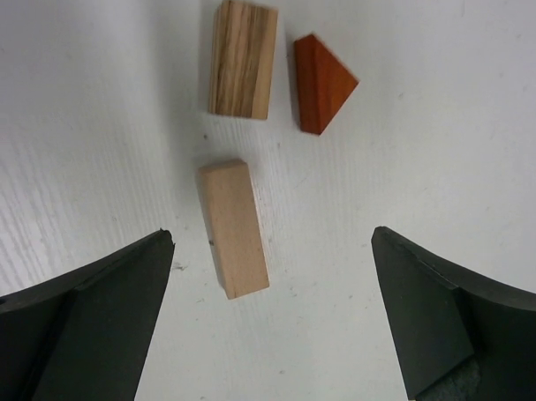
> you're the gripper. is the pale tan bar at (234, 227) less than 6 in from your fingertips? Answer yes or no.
Yes.
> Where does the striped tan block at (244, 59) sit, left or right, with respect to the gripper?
left
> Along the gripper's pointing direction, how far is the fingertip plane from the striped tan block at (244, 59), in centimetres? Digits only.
9.3
